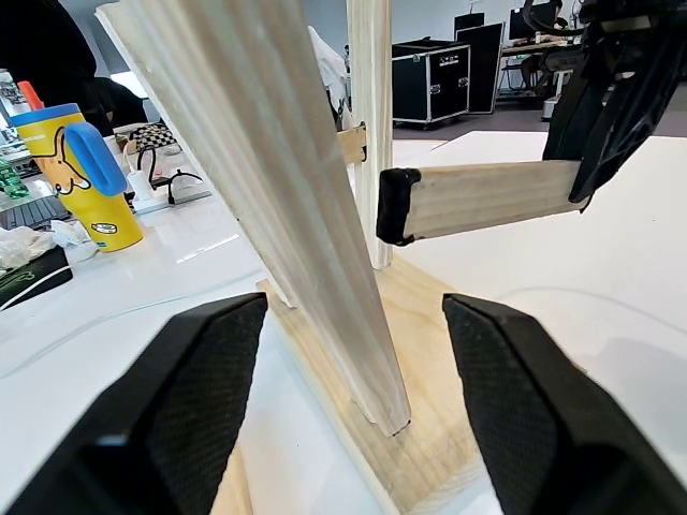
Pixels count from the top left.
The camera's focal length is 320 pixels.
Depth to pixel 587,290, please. Around 27.1 cm.
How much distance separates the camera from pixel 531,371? Around 5.8 cm.
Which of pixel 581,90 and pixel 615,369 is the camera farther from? Pixel 615,369.
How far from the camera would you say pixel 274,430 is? Around 21.1 cm.
